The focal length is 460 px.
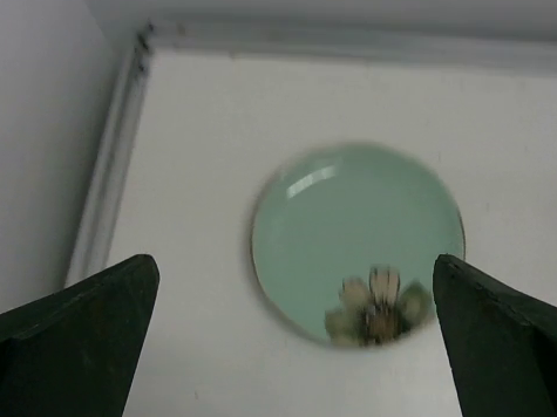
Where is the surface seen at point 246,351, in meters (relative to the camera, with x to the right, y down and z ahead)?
(-0.027, 0.126, 0.403)

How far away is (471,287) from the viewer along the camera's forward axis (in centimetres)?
11.2

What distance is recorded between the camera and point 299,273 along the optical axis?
418 mm

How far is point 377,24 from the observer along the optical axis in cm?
53.1

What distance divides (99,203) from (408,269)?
31.3 cm

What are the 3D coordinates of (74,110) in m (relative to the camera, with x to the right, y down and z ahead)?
(-0.236, -0.114, 0.548)

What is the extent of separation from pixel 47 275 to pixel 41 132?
0.506 feet

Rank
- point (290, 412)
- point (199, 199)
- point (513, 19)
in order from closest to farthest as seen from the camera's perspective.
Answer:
1. point (290, 412)
2. point (199, 199)
3. point (513, 19)

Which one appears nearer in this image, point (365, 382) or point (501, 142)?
point (365, 382)

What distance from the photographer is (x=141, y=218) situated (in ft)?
1.492

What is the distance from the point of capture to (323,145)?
469mm

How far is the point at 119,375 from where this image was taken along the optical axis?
0.122m

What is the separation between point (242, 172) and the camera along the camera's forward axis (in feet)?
1.520

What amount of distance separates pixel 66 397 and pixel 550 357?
0.094m

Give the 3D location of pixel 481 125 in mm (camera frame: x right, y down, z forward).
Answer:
(212, -87, 465)

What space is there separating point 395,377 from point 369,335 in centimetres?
4.3

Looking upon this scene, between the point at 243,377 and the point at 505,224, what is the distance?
284 mm

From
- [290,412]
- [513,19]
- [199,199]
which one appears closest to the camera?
[290,412]

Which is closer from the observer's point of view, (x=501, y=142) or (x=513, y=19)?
(x=501, y=142)

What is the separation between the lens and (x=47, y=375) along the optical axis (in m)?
0.091

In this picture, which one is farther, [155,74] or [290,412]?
[155,74]

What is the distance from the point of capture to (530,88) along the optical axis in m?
0.477

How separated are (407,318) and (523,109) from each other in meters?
0.261
